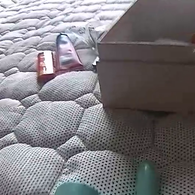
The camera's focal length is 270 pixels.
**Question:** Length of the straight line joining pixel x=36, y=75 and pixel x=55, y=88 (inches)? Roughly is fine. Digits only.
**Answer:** 2

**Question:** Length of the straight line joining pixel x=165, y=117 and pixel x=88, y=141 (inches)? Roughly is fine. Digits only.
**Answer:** 3

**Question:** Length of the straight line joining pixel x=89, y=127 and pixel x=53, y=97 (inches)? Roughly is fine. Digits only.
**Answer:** 3

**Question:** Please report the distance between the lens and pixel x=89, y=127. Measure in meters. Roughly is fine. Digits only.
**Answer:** 0.25

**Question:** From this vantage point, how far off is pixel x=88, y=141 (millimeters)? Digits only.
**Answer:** 237

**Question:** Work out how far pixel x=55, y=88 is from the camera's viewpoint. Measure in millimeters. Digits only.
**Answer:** 321

